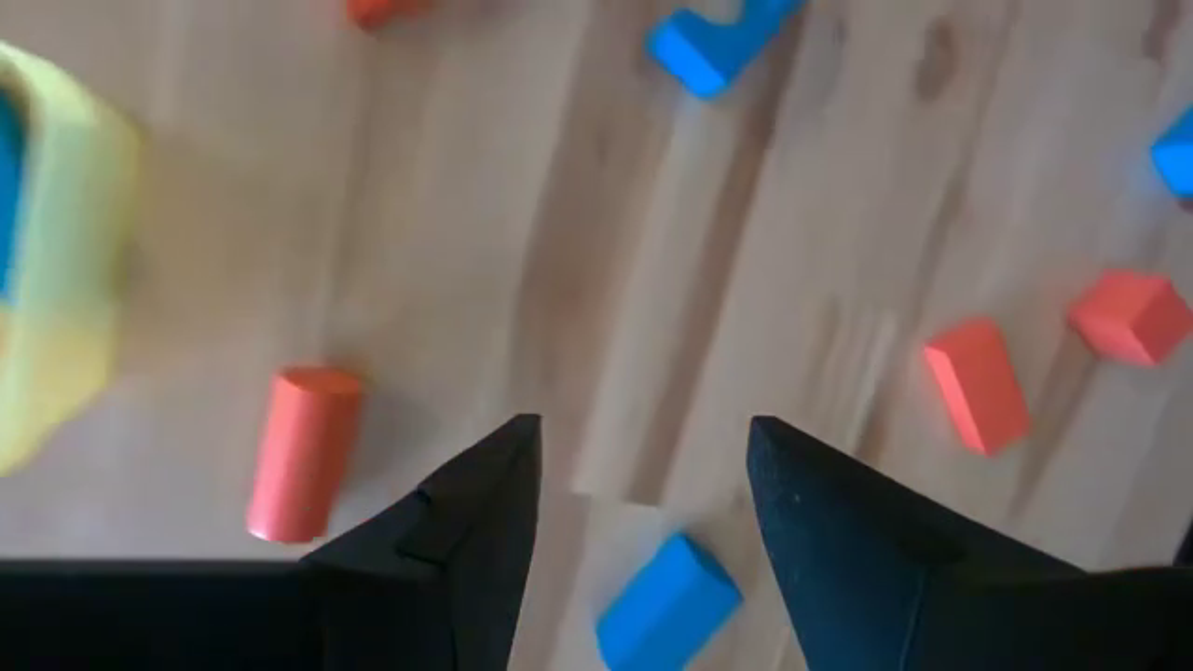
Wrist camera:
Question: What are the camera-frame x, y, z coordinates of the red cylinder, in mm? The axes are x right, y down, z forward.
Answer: (-105, 40, 213)

